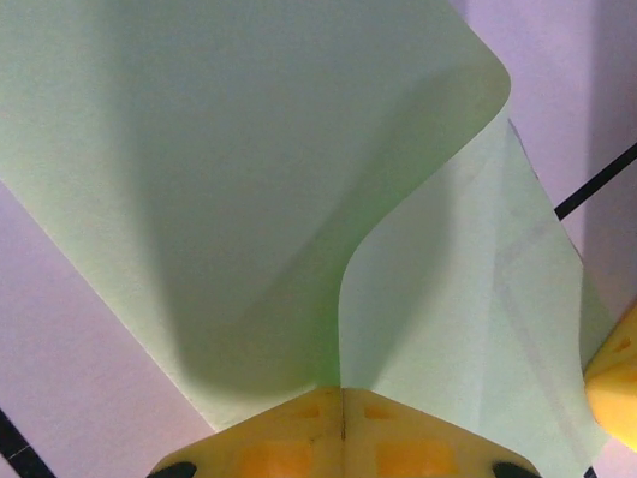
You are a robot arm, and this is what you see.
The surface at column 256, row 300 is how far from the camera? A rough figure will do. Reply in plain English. The image puts the surface at column 256, row 300 at a depth of 4 in.
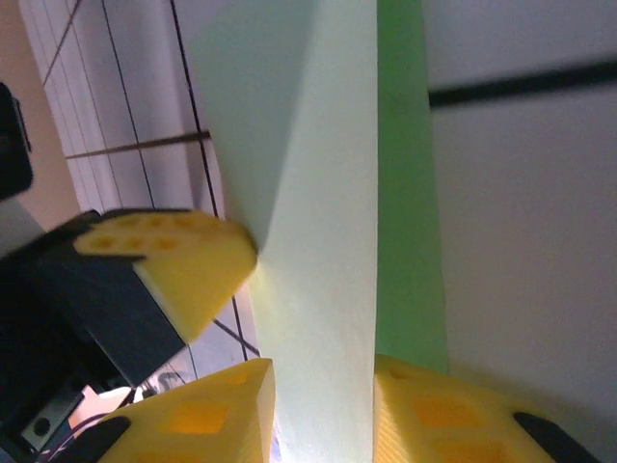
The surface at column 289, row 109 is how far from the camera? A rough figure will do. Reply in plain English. The image puts the surface at column 289, row 109 at a depth of 4 in.
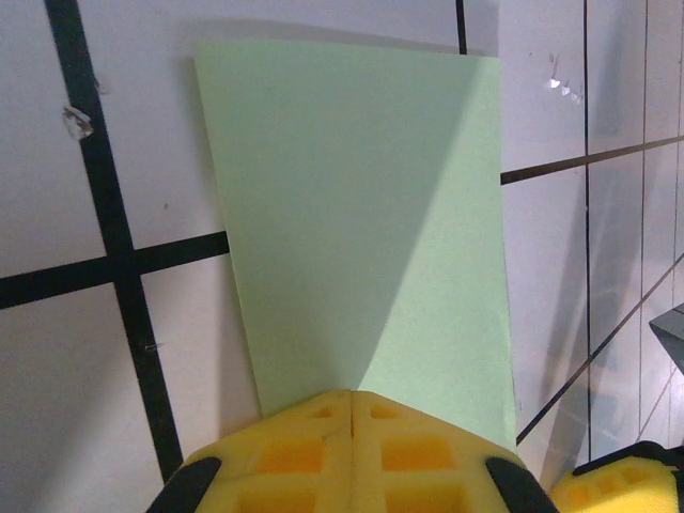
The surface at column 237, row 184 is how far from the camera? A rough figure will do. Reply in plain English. The image puts the surface at column 237, row 184 at a depth of 3 in.
